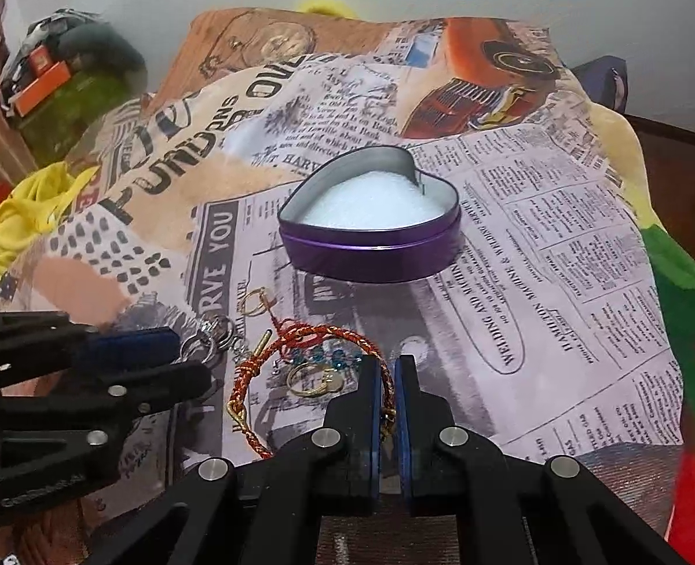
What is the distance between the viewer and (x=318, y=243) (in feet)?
0.603

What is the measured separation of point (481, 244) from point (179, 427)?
187 mm

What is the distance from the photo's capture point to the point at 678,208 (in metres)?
0.902

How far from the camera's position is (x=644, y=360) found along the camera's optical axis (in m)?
0.123

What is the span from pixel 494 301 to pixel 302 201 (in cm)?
12.3

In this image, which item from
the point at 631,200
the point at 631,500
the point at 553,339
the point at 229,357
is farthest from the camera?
the point at 631,200

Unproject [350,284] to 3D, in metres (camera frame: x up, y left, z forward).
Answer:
(-0.001, -0.002, 0.193)

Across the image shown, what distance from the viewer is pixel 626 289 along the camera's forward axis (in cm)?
15.7

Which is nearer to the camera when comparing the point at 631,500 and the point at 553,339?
the point at 631,500

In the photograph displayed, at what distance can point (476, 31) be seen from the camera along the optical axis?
0.530 meters

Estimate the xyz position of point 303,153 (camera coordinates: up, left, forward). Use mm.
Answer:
(106, 37, 280)

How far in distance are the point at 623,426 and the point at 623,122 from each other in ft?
1.477

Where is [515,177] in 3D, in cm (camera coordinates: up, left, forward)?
(7.6, -12.0, 23.0)

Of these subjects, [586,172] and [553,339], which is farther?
[586,172]

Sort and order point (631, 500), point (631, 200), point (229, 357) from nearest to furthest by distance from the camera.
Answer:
point (631, 500), point (229, 357), point (631, 200)

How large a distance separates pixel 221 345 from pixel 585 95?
2.019 ft

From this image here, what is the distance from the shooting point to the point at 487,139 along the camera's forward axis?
0.266 m

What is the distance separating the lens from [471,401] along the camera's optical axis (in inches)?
5.26

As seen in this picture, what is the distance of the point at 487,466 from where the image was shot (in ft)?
0.215

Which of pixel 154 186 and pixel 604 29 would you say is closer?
pixel 154 186

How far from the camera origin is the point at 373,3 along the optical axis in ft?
3.414

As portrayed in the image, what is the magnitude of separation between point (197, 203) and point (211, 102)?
0.178 meters

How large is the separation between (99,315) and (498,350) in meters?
0.210
